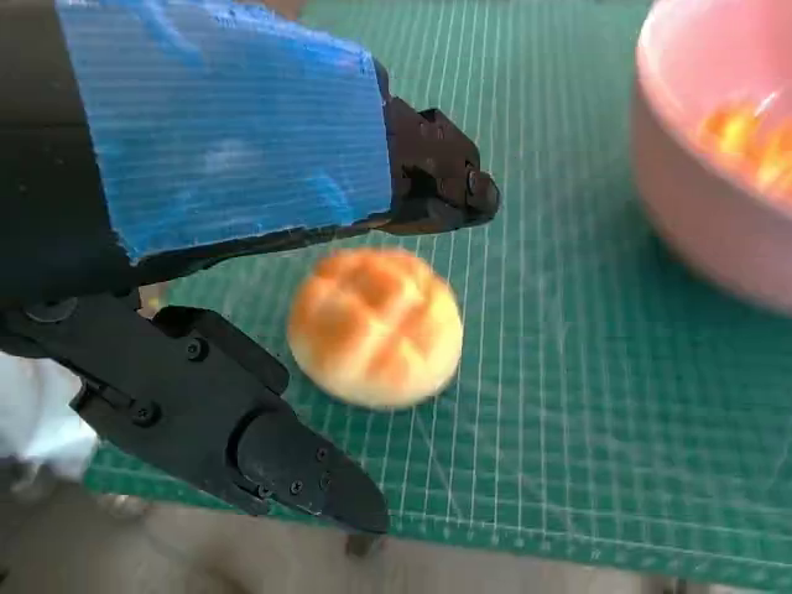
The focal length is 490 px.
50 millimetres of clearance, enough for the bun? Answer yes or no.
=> no
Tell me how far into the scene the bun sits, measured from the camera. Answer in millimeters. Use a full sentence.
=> In camera coordinates, the bun has a depth of 189 millimetres.
